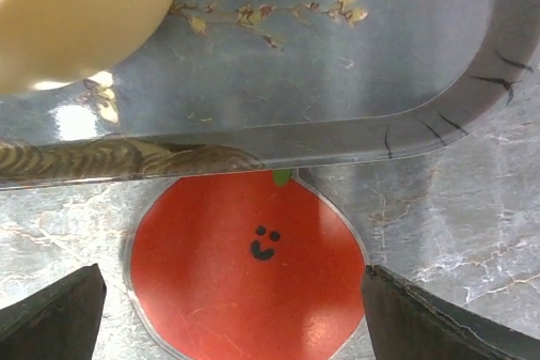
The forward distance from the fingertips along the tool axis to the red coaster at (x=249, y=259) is 0.6cm.
